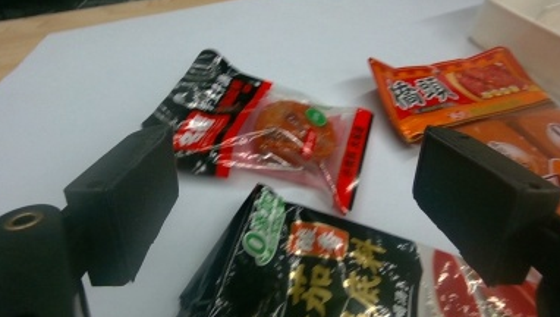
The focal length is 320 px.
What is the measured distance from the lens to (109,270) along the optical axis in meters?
0.071

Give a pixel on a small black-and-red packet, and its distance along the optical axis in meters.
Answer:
(274,132), 0.220 meters

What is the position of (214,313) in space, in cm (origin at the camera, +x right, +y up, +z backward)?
(-2.9, -6.8, -14.0)

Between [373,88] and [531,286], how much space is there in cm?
19.2

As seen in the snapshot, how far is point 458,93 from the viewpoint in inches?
11.50

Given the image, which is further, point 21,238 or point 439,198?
point 439,198

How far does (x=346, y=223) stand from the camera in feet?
0.576

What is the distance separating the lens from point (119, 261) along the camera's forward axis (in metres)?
0.071

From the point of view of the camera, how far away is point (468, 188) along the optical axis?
8.1cm

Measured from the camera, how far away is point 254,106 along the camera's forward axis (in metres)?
0.247

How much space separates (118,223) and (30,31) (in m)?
0.371

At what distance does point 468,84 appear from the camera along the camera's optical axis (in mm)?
303

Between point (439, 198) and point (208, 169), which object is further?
point (208, 169)

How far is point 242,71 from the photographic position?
0.293 m

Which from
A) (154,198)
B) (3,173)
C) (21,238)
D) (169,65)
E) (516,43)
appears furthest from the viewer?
(516,43)

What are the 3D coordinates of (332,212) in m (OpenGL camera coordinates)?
(0.034, -0.035, -0.207)

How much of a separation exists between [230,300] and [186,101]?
15.4 cm

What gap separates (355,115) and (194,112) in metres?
0.127
